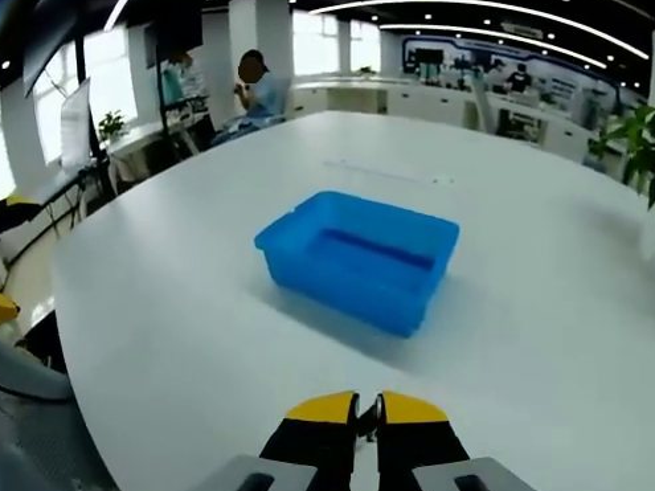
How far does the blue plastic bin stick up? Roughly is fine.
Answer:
54mm
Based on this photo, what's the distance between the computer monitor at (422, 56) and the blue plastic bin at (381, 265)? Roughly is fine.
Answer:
5667mm
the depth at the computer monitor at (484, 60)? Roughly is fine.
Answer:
4021mm
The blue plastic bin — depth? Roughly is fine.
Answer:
296mm
